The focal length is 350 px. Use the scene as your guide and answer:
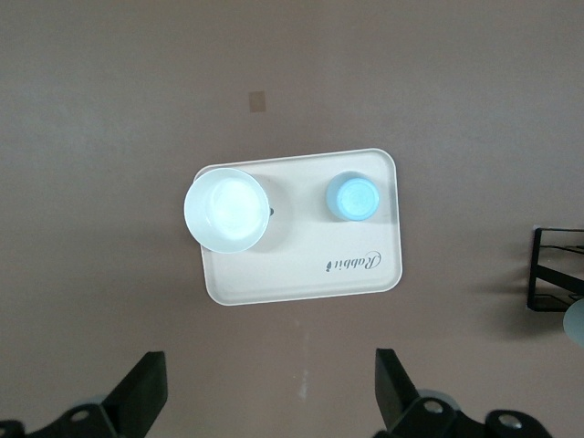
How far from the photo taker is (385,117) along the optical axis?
20.67 inches

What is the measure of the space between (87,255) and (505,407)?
2.377ft

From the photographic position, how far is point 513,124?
52.3 centimetres

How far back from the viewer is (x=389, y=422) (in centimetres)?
12.3

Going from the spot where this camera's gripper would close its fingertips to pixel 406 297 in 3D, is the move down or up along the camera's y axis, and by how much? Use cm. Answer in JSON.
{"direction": "down", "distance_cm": 5.5}

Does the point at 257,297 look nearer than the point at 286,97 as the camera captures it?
No

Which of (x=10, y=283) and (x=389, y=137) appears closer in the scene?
(x=389, y=137)

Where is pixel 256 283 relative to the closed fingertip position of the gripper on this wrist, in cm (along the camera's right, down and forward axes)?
(-5.0, 3.3, 39.5)

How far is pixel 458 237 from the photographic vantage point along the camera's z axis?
1.789 ft

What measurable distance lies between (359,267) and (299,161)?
0.19 metres

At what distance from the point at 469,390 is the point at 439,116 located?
44.1 cm

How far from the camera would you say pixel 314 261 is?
0.55 m

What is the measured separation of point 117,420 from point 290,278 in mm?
450

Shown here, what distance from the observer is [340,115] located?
1.726 ft

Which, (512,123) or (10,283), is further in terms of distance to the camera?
(10,283)

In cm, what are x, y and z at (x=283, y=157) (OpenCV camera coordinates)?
(-1.7, -9.9, 53.3)

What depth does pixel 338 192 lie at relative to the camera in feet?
1.50

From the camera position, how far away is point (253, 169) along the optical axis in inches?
21.13

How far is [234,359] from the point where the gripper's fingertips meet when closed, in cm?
45.2

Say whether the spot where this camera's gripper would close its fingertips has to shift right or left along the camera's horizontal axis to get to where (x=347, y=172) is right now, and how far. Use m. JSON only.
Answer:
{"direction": "right", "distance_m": 0.089}

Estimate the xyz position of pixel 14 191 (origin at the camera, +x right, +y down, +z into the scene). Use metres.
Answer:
(-0.441, -0.050, 0.551)

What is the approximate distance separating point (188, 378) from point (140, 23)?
55.7cm

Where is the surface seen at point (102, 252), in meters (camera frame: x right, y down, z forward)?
(-0.306, 0.047, 0.559)

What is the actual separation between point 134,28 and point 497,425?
61.5cm

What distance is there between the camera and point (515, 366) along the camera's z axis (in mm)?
569
